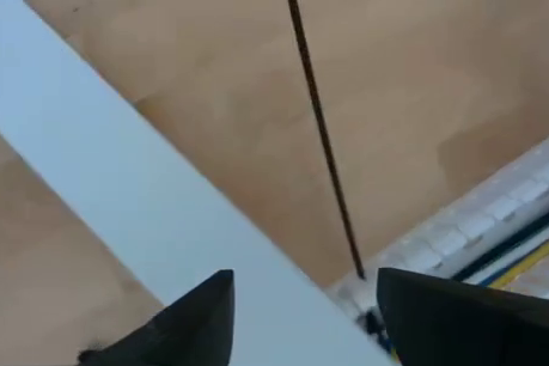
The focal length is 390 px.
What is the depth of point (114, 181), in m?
0.17
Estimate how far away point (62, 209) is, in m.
0.19
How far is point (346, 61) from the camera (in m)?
0.19
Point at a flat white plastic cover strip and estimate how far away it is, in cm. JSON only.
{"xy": [146, 227], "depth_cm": 17.7}
